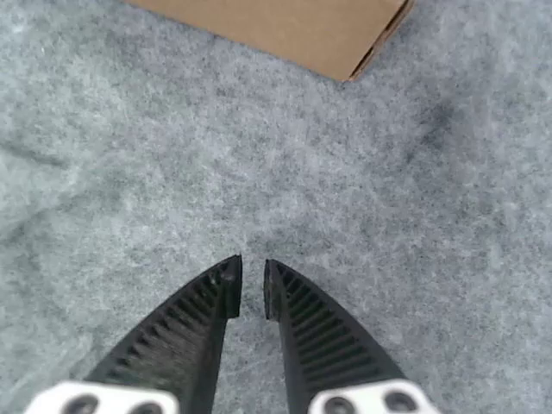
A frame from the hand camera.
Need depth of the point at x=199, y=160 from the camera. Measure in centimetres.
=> The camera is separated from the point at x=199, y=160 by 14.2 cm.
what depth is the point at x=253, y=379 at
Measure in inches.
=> The distance from the camera to the point at x=253, y=379 is 5.5 in.
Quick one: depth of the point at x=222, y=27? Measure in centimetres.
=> The camera is separated from the point at x=222, y=27 by 14.2 cm.
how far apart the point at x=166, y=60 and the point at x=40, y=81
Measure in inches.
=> The Euclidean distance from the point at x=166, y=60 to the point at x=40, y=81 measures 1.7 in.
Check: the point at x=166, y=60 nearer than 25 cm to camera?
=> yep
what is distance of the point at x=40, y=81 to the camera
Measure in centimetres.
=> The estimated depth of the point at x=40, y=81 from the camera is 13.7 cm.
